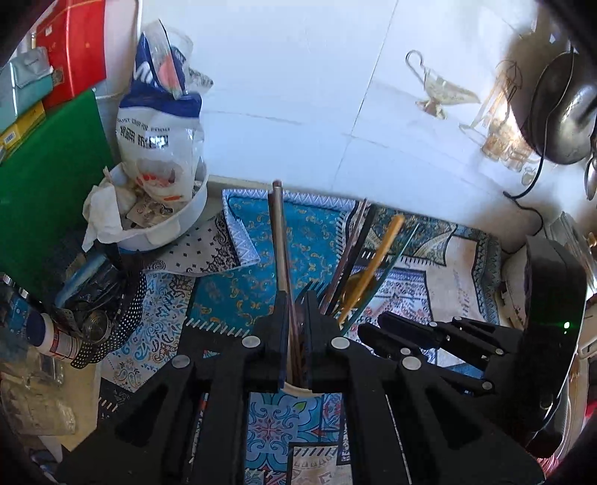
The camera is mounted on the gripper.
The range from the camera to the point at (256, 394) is 24 cm.
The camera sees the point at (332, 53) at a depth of 21 cm.
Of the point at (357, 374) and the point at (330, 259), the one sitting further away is the point at (330, 259).
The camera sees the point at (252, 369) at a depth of 7 cm.
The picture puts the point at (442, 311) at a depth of 35 cm.
